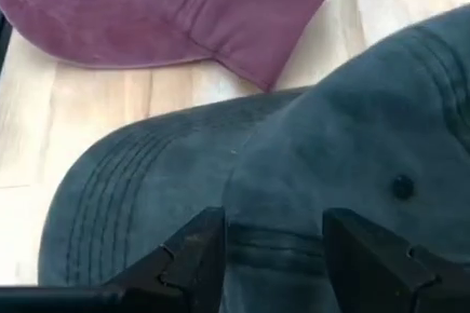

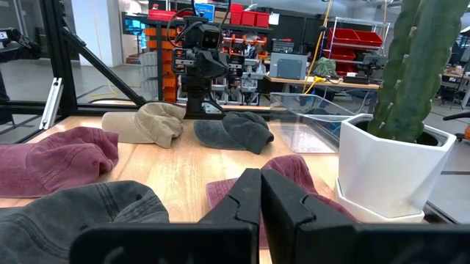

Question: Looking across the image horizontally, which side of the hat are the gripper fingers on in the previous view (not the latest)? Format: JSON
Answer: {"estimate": "right"}

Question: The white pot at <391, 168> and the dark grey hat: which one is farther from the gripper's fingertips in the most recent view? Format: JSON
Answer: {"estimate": "dark grey hat"}

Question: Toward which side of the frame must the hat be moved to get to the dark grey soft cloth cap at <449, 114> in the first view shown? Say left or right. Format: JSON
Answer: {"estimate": "right"}

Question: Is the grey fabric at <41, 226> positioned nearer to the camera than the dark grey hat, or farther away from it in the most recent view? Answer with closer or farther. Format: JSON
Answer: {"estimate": "closer"}

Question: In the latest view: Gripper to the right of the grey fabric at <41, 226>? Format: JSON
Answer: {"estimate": true}

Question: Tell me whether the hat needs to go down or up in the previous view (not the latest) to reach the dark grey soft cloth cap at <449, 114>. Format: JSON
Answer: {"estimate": "down"}

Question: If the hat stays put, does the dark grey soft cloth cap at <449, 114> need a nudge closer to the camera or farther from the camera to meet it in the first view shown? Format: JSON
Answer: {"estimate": "farther"}

